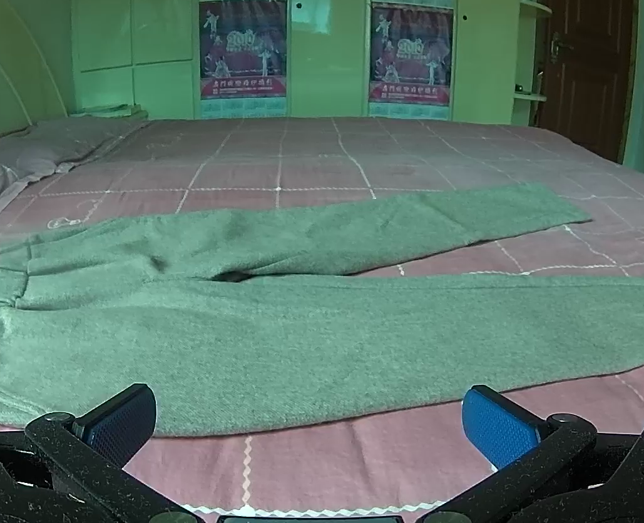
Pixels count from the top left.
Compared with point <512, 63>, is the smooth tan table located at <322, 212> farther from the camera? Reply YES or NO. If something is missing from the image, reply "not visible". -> not visible
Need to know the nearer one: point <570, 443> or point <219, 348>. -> point <570, 443>
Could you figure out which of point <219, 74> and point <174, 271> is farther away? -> point <219, 74>
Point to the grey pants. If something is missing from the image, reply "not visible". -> <299, 338>
